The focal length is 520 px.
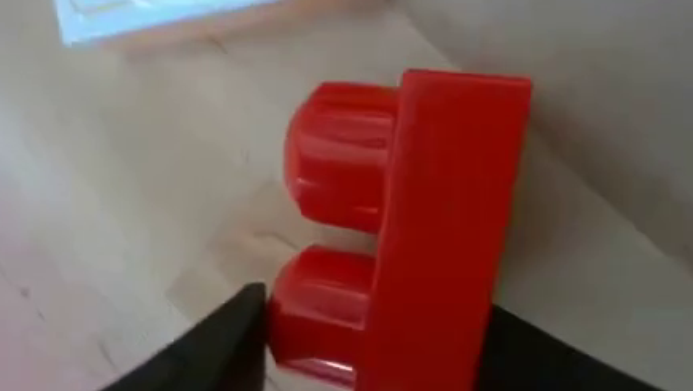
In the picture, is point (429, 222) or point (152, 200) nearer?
point (429, 222)

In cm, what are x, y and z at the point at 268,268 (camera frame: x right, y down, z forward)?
(-1.9, 1.7, 12.1)

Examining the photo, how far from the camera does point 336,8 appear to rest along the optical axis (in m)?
0.109

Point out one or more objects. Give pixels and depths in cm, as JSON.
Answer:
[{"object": "stud", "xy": [300, 331], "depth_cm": 8.9}, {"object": "small red brick", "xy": [411, 254], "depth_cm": 7.8}]

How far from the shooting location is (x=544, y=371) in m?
0.069

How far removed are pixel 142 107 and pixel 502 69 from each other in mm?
82

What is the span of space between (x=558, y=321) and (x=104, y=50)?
121mm

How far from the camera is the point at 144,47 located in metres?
0.120

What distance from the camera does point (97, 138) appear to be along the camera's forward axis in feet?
0.415

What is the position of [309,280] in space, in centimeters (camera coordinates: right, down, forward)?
(-0.7, 1.5, 9.1)

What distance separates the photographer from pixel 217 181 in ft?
0.397

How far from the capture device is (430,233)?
0.077 m

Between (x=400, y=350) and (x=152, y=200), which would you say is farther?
(x=152, y=200)

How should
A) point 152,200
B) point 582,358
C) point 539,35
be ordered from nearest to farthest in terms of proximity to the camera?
point 582,358 → point 539,35 → point 152,200

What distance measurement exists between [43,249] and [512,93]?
0.126 m

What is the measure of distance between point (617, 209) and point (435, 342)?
5.0 centimetres

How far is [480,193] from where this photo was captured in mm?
75

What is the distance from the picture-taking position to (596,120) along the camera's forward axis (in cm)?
10.3
